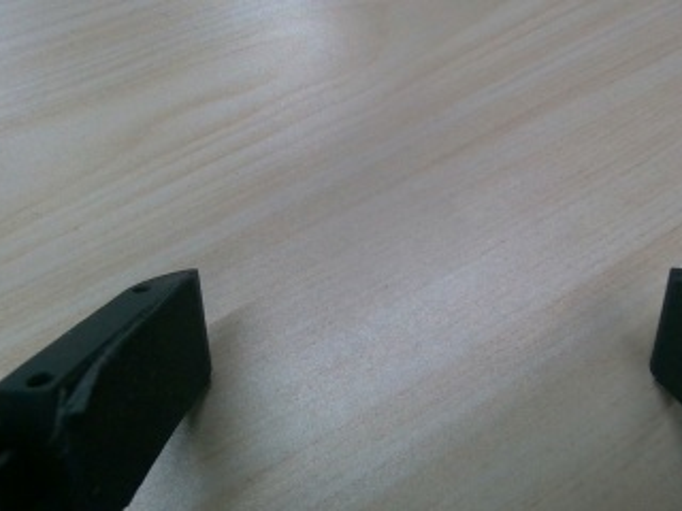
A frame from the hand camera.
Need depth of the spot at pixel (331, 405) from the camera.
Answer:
98 millimetres
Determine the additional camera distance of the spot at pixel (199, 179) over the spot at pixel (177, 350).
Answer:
48 millimetres
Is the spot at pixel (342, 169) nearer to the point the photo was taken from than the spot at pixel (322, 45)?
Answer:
yes
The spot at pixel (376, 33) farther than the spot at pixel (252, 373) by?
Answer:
45 millimetres
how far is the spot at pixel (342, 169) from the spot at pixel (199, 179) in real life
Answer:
38 millimetres
